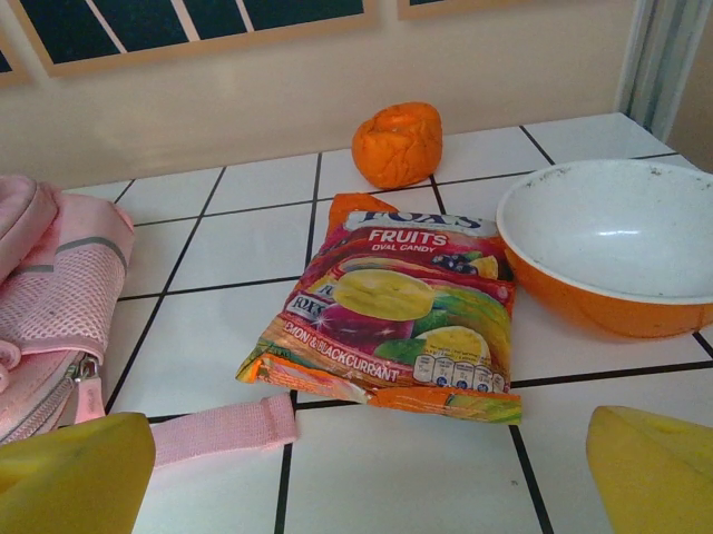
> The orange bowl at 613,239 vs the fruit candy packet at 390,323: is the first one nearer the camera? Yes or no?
No.
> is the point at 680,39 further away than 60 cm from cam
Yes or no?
No.
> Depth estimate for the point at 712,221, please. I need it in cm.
It's roughly 22.7 cm from the lens.
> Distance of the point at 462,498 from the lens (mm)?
Roughly 170 mm from the viewpoint.
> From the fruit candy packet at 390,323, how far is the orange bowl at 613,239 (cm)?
That's roughly 13.4 cm.
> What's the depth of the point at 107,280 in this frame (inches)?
I'd estimate 10.3 in.
